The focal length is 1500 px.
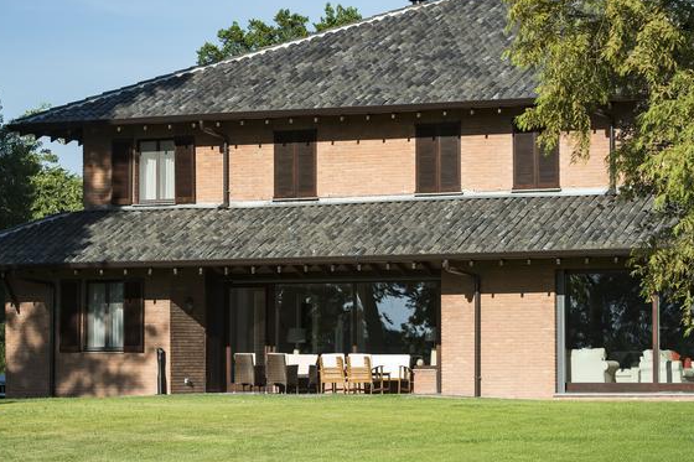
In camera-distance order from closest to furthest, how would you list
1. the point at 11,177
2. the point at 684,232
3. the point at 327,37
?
the point at 684,232 < the point at 327,37 < the point at 11,177

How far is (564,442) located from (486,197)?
11.4 m

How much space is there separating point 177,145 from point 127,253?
344 cm

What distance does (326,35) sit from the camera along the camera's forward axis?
122 ft

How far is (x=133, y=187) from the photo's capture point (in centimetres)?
3492

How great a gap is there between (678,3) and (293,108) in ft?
51.6

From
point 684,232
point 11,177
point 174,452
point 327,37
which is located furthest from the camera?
point 11,177

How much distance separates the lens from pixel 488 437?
21882mm

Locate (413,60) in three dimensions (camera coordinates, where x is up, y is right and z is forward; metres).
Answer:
(3.91, 1.51, 34.26)

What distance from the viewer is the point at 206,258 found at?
1240 inches

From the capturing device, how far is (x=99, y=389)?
3376 centimetres

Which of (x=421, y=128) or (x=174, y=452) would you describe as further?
(x=421, y=128)

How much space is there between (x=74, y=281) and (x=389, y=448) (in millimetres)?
14737

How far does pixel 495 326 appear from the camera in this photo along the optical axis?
1226 inches

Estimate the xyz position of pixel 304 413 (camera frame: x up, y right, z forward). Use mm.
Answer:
(-3067, -720, 25232)

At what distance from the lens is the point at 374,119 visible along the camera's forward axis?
3297 centimetres

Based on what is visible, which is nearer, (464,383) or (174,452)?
(174,452)

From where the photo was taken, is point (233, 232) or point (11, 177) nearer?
point (233, 232)

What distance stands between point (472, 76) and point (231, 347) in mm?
8245

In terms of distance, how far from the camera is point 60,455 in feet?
67.2

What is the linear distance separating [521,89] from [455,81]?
184 cm

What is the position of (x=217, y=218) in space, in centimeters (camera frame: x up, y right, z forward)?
(28, -291, 3368)

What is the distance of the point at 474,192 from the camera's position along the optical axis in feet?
106
